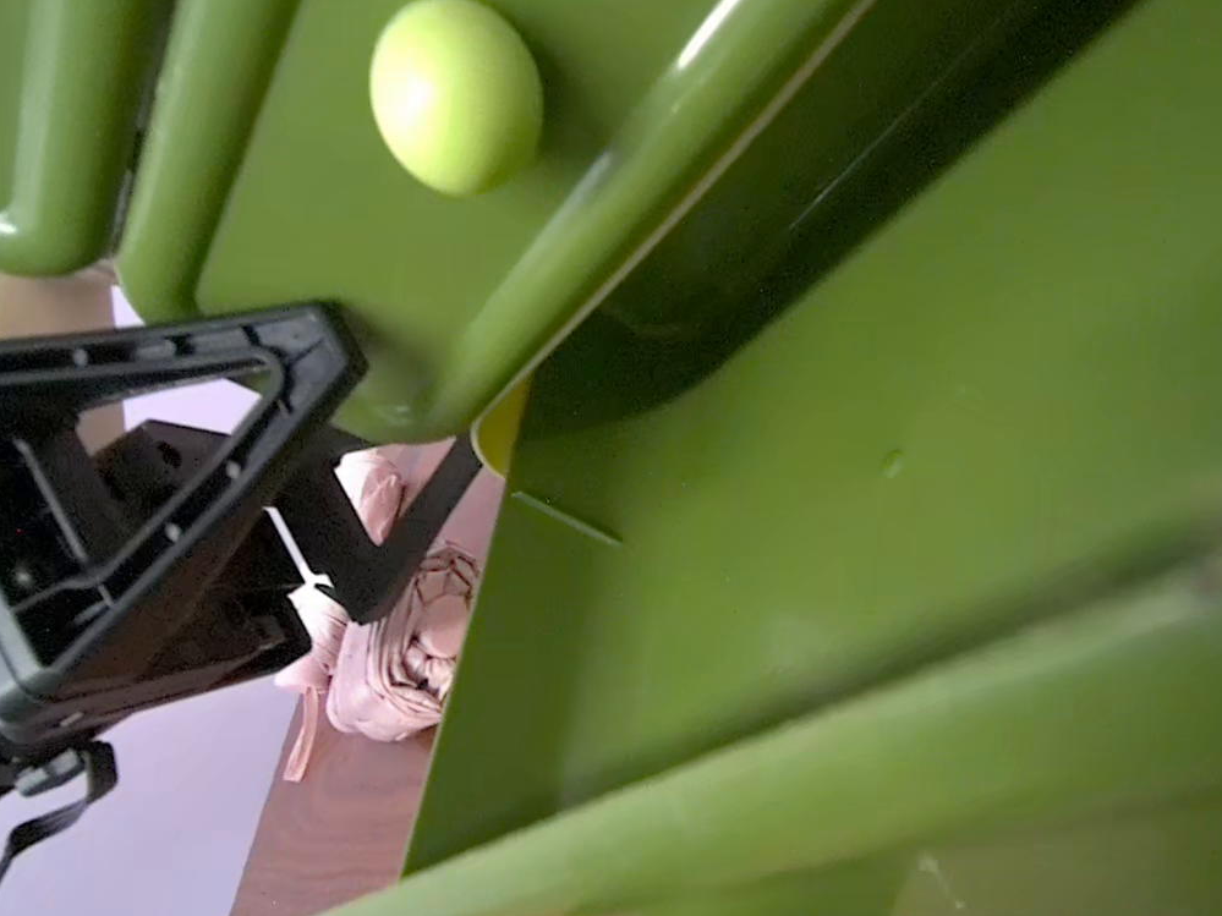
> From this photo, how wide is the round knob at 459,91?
2.3 cm
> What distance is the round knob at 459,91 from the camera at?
10.7 cm
